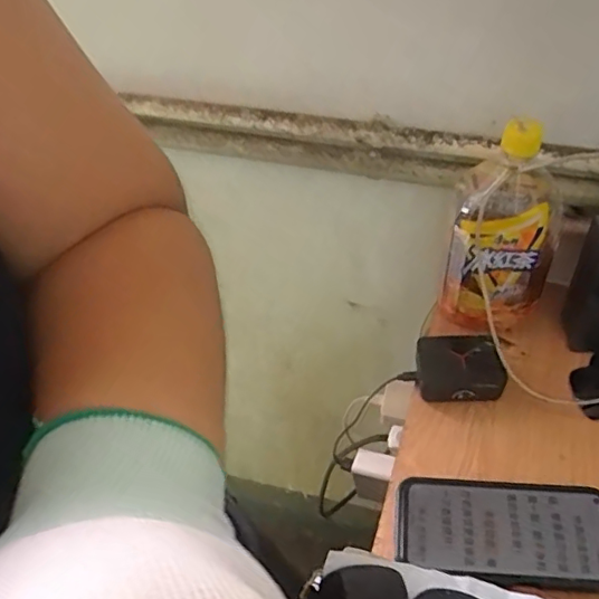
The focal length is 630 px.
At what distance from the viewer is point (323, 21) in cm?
56.6

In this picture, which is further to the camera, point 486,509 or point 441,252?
point 441,252

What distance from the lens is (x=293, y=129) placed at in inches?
24.76

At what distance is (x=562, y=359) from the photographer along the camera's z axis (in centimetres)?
58.8

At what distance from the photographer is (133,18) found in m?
0.617

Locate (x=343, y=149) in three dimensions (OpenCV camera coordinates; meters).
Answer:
(0.045, -0.143, 0.623)

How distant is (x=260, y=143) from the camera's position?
2.136 ft

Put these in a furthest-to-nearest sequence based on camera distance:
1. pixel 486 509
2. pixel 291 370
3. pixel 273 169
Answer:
pixel 291 370, pixel 273 169, pixel 486 509

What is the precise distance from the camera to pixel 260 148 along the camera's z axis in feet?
2.145

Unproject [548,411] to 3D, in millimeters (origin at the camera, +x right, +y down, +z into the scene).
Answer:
(223, 101, 542)

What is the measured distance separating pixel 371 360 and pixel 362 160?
311mm

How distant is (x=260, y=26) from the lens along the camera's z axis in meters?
0.587

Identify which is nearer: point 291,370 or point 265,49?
point 265,49

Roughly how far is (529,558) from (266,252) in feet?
1.638

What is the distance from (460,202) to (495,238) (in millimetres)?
60

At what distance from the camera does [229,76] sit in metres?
0.619

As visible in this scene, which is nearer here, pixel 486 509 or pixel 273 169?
pixel 486 509

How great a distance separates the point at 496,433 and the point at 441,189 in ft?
0.776

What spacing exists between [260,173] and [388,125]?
18.7 cm

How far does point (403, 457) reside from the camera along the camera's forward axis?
517mm

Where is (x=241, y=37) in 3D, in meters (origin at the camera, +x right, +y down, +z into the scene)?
(-0.049, -0.233, 0.598)

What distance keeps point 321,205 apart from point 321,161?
97 millimetres

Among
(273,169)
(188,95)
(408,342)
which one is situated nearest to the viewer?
(188,95)
